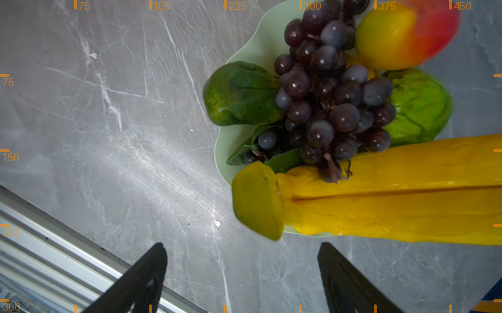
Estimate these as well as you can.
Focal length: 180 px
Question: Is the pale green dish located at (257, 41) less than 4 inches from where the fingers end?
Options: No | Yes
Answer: No

